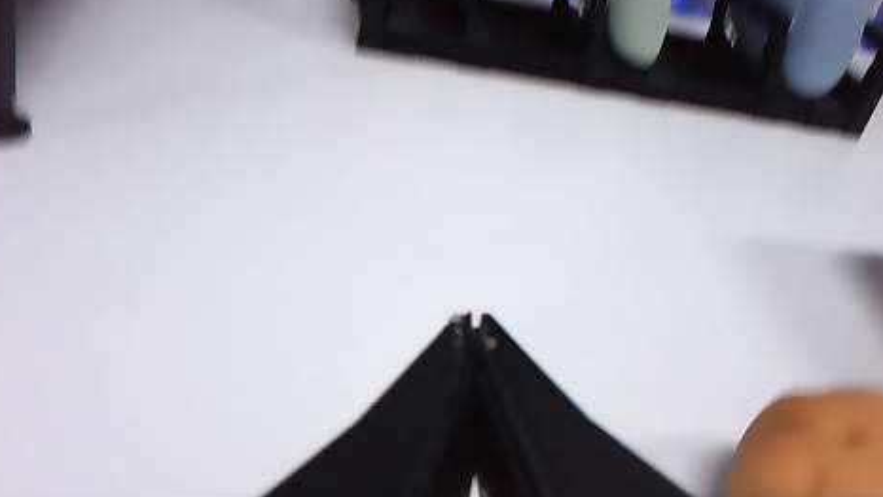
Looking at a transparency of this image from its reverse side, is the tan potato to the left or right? Left.
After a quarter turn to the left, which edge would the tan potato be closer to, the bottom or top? Top.
